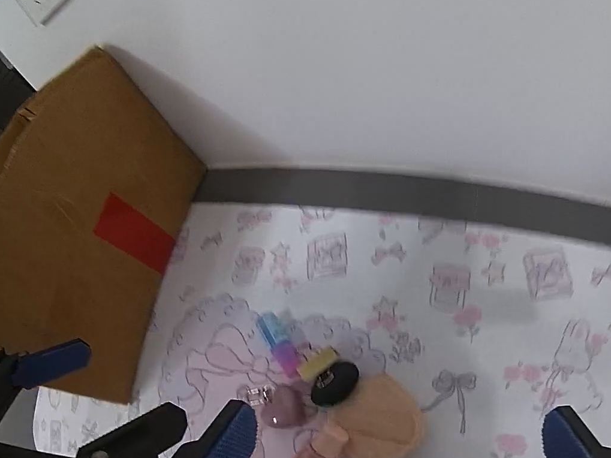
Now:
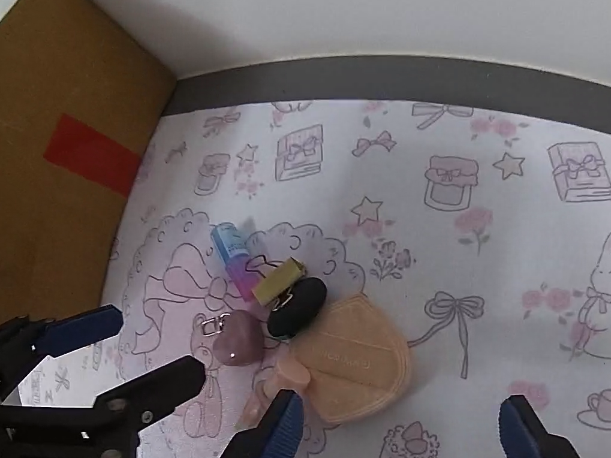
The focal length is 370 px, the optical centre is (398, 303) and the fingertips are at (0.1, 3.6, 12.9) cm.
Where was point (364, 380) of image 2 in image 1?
[390, 437]
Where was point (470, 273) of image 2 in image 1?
[465, 357]
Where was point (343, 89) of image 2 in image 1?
[360, 200]
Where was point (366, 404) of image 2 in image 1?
[392, 455]
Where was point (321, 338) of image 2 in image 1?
[356, 407]
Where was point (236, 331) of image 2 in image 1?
[280, 400]
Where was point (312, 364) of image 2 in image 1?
[349, 427]
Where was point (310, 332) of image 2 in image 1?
[348, 402]
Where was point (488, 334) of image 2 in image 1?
[480, 400]
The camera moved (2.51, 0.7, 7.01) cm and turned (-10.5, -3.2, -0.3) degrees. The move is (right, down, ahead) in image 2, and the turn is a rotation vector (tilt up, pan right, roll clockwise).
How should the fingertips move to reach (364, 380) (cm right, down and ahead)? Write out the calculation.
Match in image 1: (390, 437)
Lens distortion: small
With the camera's turn undone = (390, 437) rotated by (10.5, 3.2, 0.3) degrees = (410, 364)
Parallax in x = 410 − 364 = 46 px
Pixels from centre = 410 − 398 = 12 px
Depth = (focal length × move right − pixels from centre × move ahead) / parallax = (370 × 2.51 − 12 × 7.01) / 46 = (928.7 − 84.12) / 46 = 844.58 / 46 = 18.4 cm
Right of the camera = (x − centre x) × depth / focal length = (364 − 398) × 18.4 / 370 = -1.7 cm
Down from the camera = (y − centre y) × depth / focal length = (380 − 303) × 18.4 / 370 = 3.8 cm
Offset = (right, down, depth) − fingertips = (-1.7, 3.8, 18.4) − (0.1, 3.6, 12.9) = (-1.8, 0.2, 5.5) cm
Would closing now pinch that exact spot? no
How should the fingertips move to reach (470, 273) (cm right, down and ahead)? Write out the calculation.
Match in image 1: (465, 357)
Lens distortion: small
With the camera's turn undone = (465, 357) rotated by (10.5, 3.2, 0.3) degrees = (486, 289)
Parallax in x = 486 − 470 = 16 px
Pixels from centre = 486 − 398 = 88 px
Depth = (focal length × move right − pixels from centre × move ahead) / parallax = (370 × 2.51 − 88 × 7.01) / 16 = (928.7 − 616.88) / 16 = 311.82 / 16 = 19.5 cm
Right of the camera = (x − centre x) × depth / focal length = (470 − 398) × 19.5 / 370 = 3.8 cm
Down from the camera = (y − centre y) × depth / focal length = (273 − 303) × 19.5 / 370 = -1.6 cm
Offset = (right, down, depth) − fingertips = (3.8, -1.6, 19.5) − (0.1, 3.6, 12.9) = (3.7, -5.2, 6.6) cm
Would closing now pinch that exact spot? no
